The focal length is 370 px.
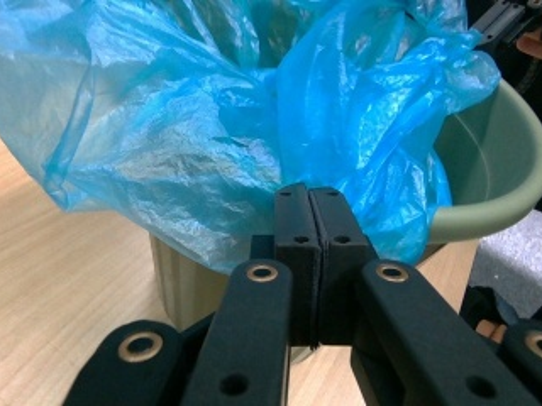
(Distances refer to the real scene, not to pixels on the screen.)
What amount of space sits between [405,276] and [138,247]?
27.2 centimetres

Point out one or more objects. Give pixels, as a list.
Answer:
- bin wall [192,279]
- blue bag [192,127]

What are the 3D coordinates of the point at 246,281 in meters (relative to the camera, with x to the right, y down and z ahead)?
(-0.005, 0.015, 0.071)

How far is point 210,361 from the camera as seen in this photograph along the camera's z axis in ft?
0.172

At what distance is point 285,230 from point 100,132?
92 millimetres

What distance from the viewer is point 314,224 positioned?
9.0 centimetres

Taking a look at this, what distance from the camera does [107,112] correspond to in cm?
14.0

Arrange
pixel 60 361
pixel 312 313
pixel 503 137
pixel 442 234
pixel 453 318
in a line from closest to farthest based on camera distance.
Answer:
pixel 453 318
pixel 312 313
pixel 442 234
pixel 503 137
pixel 60 361

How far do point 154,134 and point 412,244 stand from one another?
0.099 metres

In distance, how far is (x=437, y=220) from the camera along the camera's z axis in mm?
137

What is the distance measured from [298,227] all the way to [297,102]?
7.4cm

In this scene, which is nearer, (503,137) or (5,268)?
(503,137)

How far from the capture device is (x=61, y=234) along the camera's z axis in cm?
29.9

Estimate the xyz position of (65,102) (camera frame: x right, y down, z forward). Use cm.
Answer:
(-7.9, -3.9, 13.9)

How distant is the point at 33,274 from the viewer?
0.888ft

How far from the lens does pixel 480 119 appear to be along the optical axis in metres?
0.218

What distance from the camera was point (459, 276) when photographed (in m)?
0.374

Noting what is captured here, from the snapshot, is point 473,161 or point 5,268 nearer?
point 473,161
